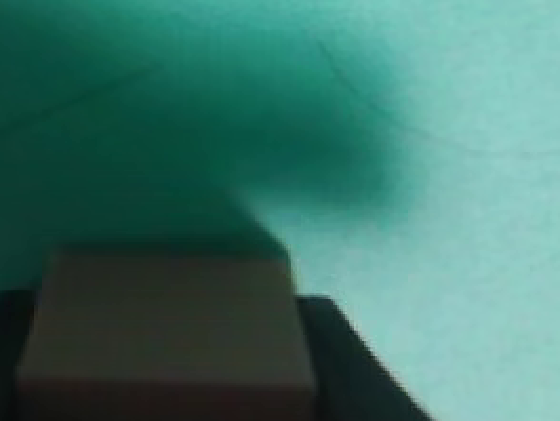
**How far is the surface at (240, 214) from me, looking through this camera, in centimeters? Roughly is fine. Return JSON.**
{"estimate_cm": 13}

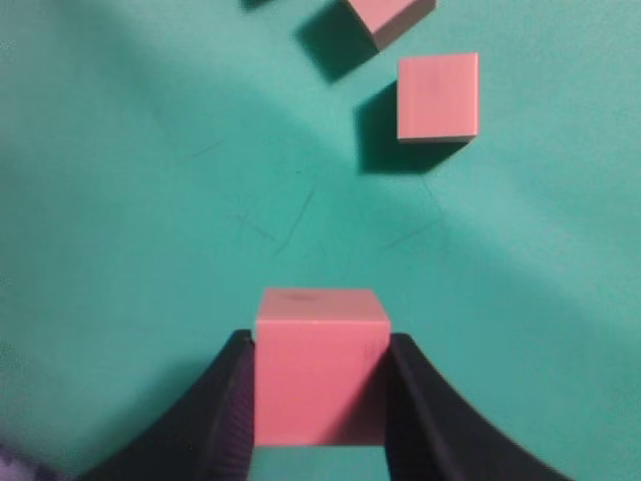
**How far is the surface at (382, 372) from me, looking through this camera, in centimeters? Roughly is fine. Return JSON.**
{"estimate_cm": 11}

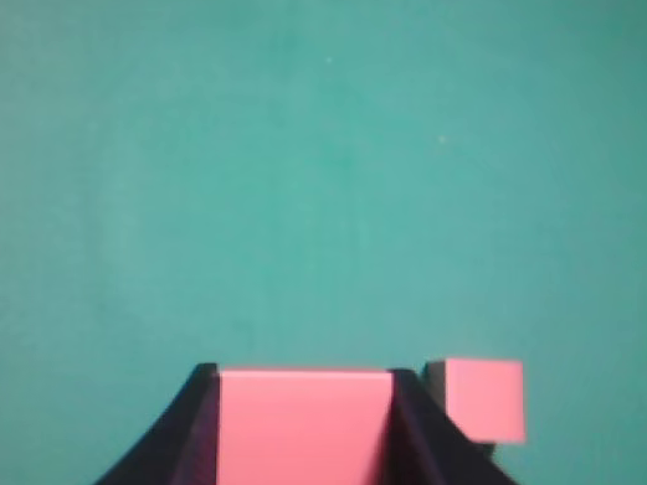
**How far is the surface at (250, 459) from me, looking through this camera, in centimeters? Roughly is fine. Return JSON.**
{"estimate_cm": 10}

